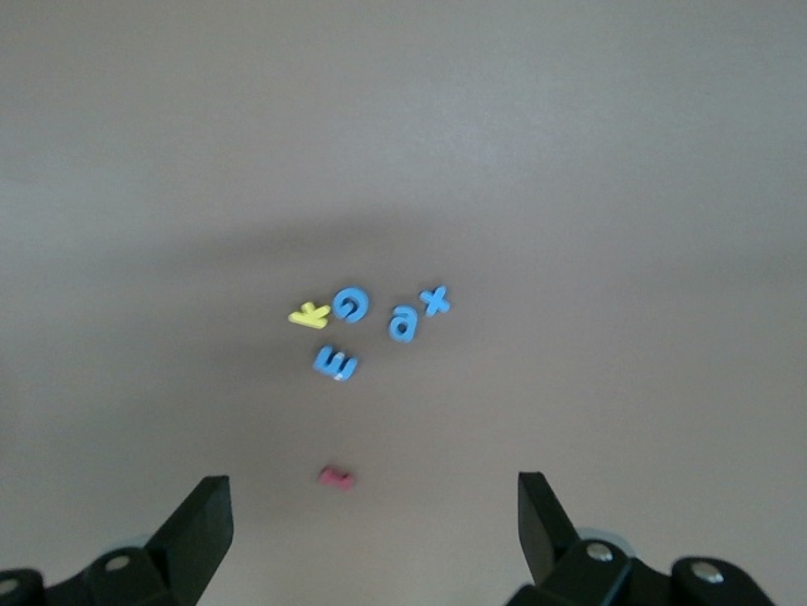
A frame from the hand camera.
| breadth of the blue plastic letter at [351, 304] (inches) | 1.4 |
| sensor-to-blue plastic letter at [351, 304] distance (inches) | 18.2 |
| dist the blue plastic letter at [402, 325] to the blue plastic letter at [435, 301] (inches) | 1.6 |
